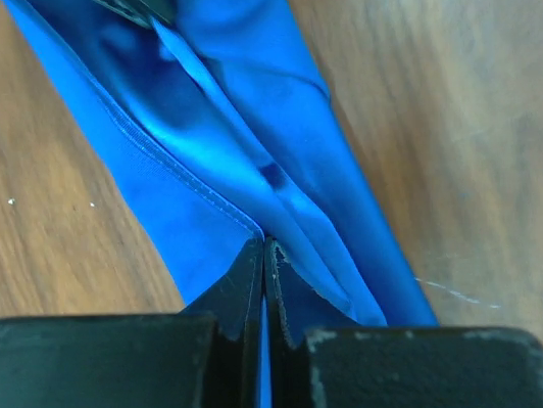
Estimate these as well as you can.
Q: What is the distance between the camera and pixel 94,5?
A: 13.9 centimetres
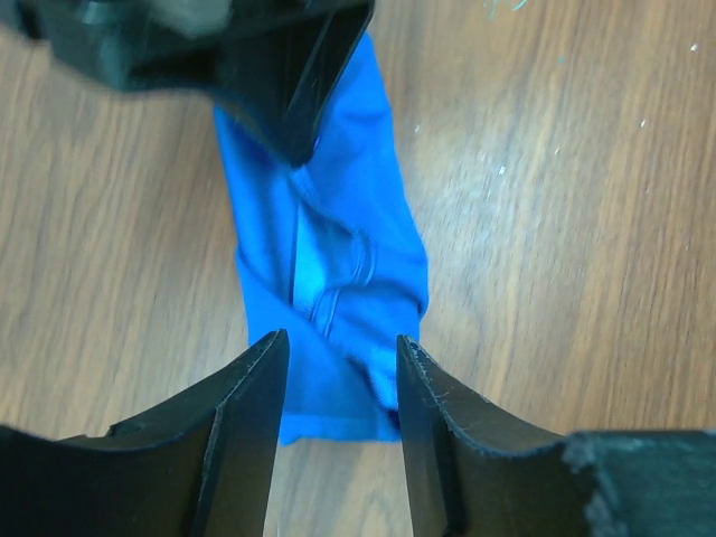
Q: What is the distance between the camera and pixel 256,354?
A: 11.8 centimetres
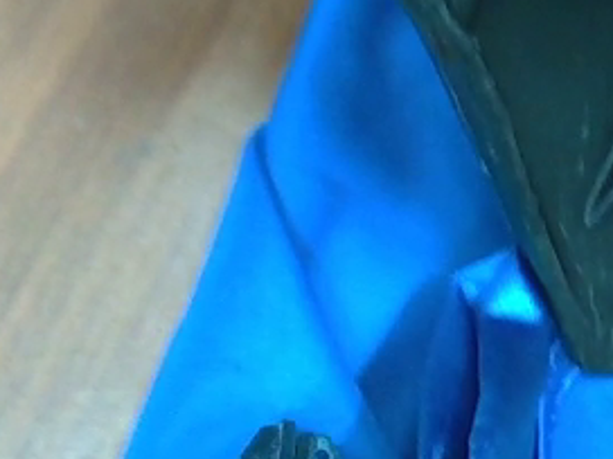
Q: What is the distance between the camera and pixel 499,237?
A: 16.6 centimetres
